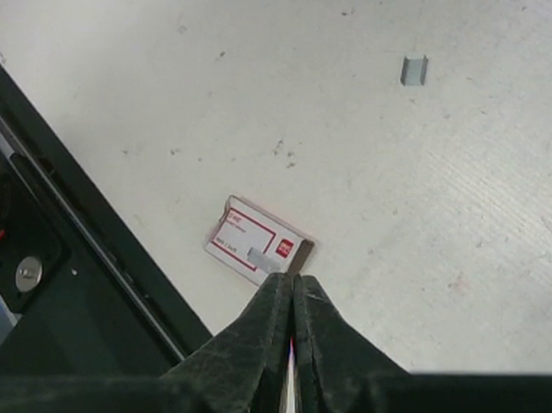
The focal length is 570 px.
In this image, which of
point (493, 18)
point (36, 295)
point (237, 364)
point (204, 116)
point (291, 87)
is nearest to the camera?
point (237, 364)

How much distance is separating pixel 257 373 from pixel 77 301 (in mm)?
380

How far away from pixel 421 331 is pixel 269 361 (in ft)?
0.74

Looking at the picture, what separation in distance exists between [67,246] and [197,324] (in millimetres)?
141

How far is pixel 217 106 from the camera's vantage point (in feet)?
1.35

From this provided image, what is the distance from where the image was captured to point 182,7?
1.511 feet

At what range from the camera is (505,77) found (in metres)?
0.31

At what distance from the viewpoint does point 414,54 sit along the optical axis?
0.34m

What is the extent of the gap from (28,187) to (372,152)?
1.000 feet

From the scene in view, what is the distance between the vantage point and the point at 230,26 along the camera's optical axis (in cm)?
42.8

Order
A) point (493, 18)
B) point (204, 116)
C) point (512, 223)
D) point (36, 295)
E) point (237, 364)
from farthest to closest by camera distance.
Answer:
1. point (36, 295)
2. point (204, 116)
3. point (493, 18)
4. point (512, 223)
5. point (237, 364)

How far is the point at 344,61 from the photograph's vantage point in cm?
36.7

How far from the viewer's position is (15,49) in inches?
22.46

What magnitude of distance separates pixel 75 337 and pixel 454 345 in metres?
0.27

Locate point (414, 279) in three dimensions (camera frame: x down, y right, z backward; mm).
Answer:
(40, 75, -305)

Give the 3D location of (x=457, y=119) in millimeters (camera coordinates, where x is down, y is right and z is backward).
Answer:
(-49, 102, -317)

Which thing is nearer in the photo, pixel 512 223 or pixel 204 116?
pixel 512 223

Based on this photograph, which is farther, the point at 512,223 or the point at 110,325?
the point at 110,325

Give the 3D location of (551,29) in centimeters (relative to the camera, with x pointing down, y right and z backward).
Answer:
(-9.7, 15.0, -30.4)

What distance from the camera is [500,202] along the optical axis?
292 mm

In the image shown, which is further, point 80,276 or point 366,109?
point 80,276

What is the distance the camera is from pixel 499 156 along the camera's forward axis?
29.9 centimetres

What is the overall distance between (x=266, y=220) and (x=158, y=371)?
0.13 meters
